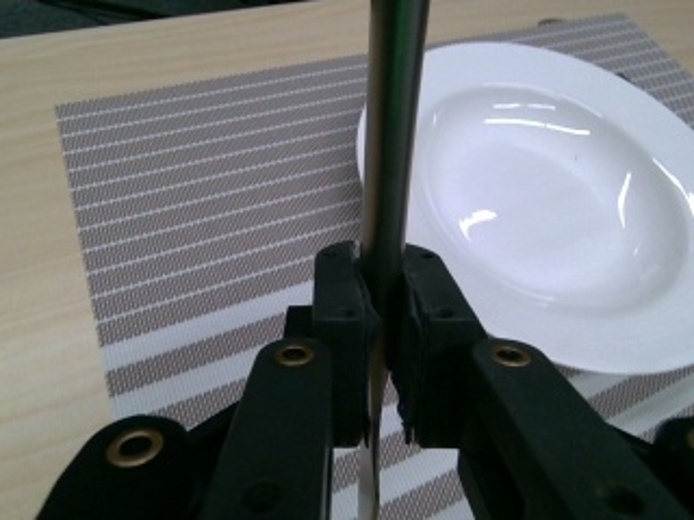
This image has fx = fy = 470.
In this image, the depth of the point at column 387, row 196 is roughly 3.2 in.
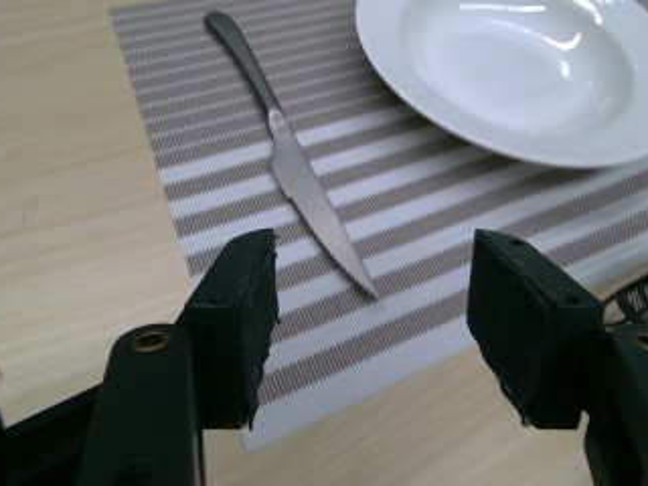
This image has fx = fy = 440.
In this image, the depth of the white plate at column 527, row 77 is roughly 11.5 in.
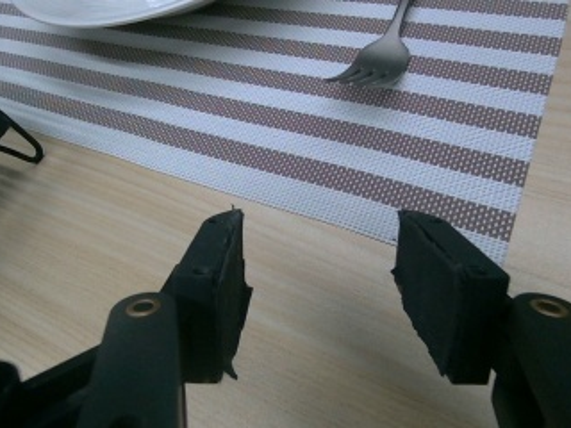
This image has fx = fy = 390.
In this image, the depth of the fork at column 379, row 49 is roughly 7.1 in.
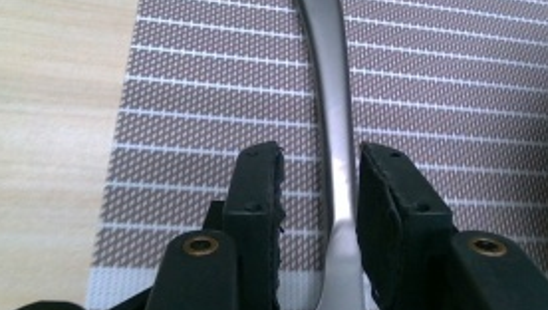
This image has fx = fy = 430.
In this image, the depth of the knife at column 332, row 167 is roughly 5.4 in.
